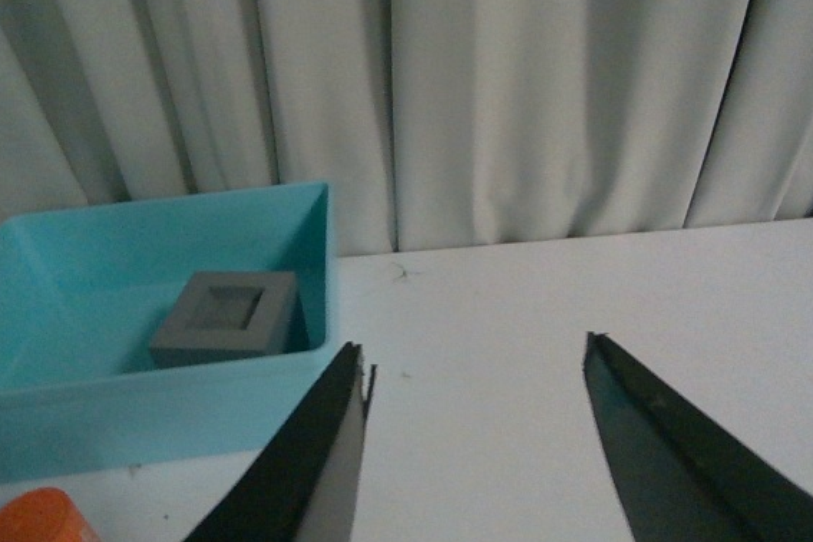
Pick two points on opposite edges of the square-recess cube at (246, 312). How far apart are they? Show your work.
Actual size ≈ 10.4 cm
Edges: (163, 322), (299, 306)
Size in pixels = √((299 - 163)² + (322 - 306)²) = 137 px
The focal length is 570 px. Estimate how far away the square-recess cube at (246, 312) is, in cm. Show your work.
Depth = focal length × actual size / size in pixels = 570 × 10.4 / 137 = 43.3 cm
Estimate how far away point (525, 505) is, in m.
0.385
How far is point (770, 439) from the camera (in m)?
0.415
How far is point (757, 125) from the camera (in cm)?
54.1
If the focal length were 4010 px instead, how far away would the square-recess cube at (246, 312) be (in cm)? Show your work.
Depth = focal length × actual size / size in pixels = 4010 × 10.4 / 137 = 304.4 cm
